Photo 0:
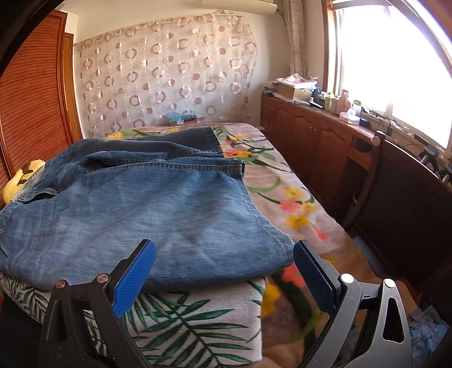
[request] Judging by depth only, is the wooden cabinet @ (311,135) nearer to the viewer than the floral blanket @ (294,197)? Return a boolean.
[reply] False
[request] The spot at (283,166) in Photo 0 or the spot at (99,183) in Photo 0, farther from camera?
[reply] The spot at (283,166) in Photo 0
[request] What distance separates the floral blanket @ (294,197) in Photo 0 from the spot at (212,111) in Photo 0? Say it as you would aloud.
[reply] One hundred sixty-seven centimetres
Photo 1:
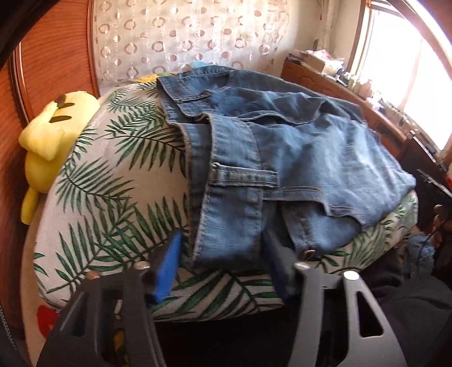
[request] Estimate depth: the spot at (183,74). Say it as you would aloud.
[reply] Thirty-one centimetres
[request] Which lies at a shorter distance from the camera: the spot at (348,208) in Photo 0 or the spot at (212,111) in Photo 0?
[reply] The spot at (348,208) in Photo 0
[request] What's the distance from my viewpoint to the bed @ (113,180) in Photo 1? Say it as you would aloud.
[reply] Fifteen centimetres
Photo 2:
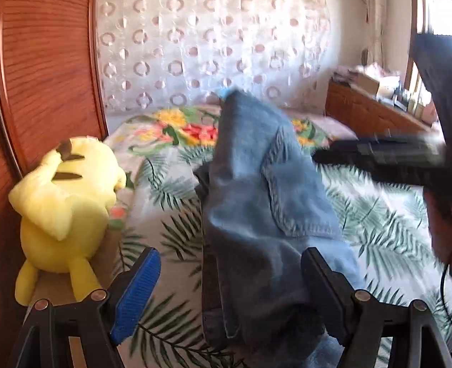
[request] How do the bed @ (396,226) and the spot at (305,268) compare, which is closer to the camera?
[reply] The spot at (305,268)
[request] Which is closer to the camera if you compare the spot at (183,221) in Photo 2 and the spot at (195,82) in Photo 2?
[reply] The spot at (183,221) in Photo 2
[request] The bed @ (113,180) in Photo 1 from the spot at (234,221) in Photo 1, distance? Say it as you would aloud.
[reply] Twelve centimetres
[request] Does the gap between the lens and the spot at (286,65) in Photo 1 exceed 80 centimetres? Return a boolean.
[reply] True
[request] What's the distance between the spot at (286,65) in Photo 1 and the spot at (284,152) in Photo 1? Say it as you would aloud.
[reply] Two hundred thirty centimetres
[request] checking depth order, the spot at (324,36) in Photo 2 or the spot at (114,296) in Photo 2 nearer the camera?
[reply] The spot at (114,296) in Photo 2
